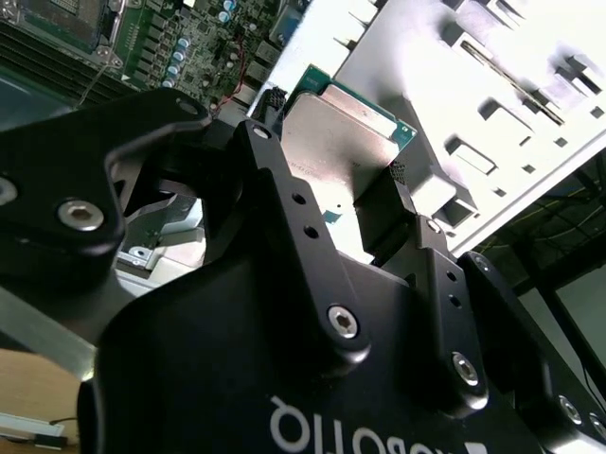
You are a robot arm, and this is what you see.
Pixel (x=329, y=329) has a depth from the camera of 0.065 m.
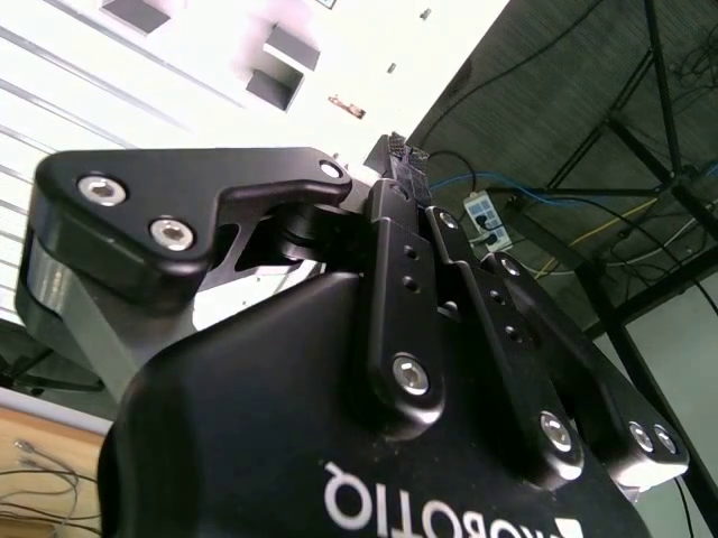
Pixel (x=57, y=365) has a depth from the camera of 1.905 m.
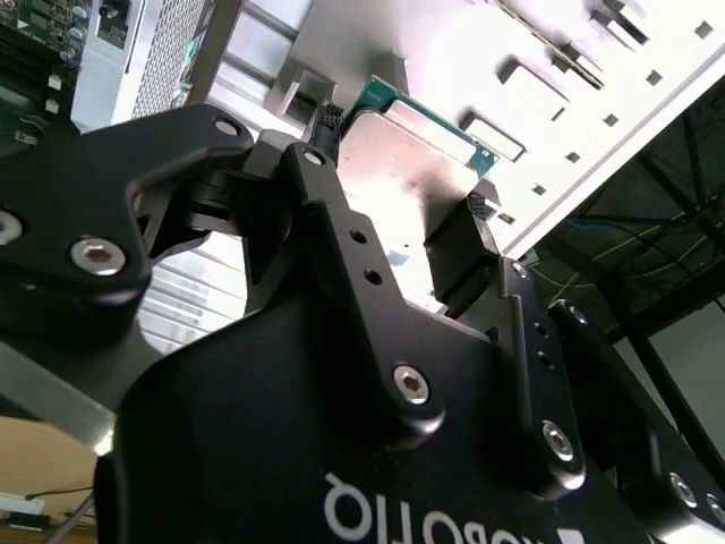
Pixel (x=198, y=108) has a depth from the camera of 0.106 m.
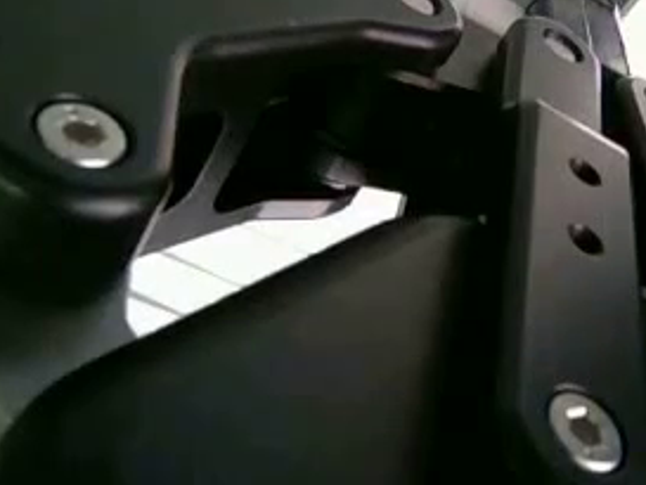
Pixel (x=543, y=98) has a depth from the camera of 0.113 m.
